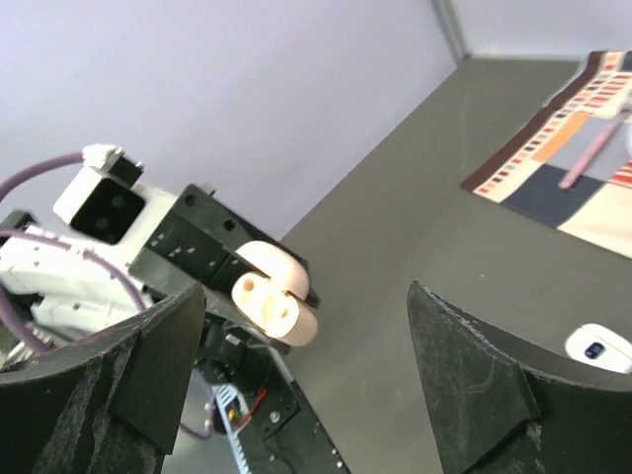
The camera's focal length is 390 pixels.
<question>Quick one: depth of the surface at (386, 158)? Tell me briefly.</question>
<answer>Approximately 792 mm.</answer>
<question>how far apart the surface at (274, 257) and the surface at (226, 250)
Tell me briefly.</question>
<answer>Looks like 86 mm.</answer>
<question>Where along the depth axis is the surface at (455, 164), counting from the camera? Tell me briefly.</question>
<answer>It's 665 mm away.</answer>
